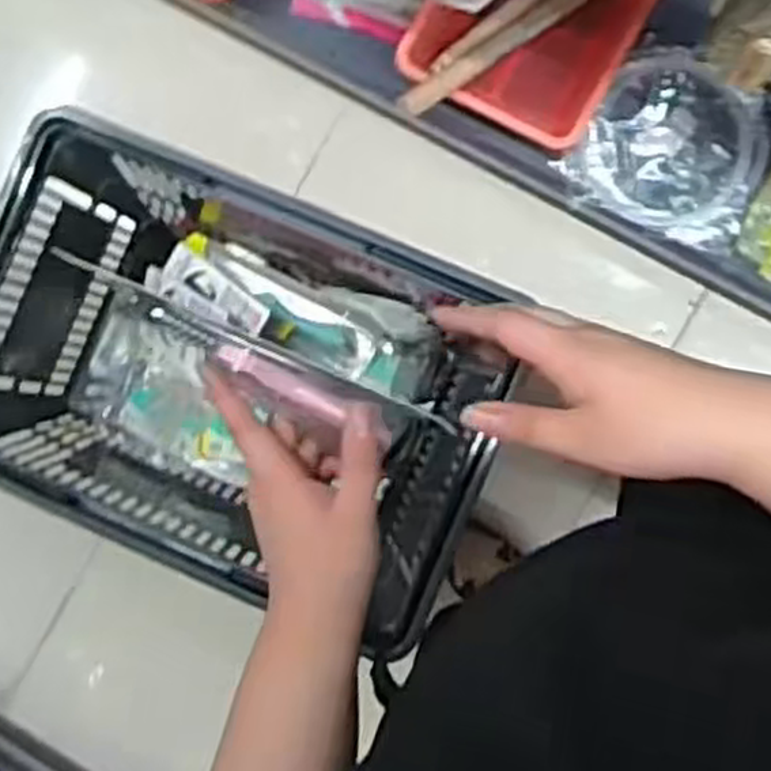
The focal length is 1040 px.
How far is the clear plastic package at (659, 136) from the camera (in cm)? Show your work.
Edge pixels: (597, 109), (760, 183)
Real size ≈ 24.3 cm
Size in pixels = √((760 - 597)² + (183 - 109)²) = 179 px
Depth = focal length · real size / size in pixels = 1040 · 24.3 / 179 = 141.2 cm
